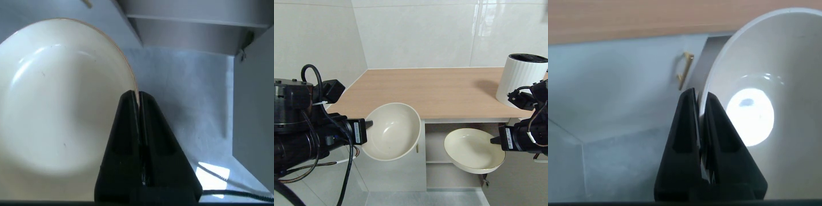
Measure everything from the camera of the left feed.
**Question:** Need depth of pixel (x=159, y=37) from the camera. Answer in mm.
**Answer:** Estimated at 750 millimeters.

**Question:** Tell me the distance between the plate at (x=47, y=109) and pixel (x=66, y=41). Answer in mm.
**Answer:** The distance is about 71 millimeters.

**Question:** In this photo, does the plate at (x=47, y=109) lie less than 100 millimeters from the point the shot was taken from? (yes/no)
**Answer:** no

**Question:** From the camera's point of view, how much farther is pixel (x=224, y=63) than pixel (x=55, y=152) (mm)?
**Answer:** Looks like 634 millimeters.

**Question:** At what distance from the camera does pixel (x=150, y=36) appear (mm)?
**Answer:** Depth: 759 millimeters.

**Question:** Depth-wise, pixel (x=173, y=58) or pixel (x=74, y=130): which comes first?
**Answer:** The nearer one is pixel (x=74, y=130).

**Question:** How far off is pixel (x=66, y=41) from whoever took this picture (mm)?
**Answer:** Around 175 millimeters.

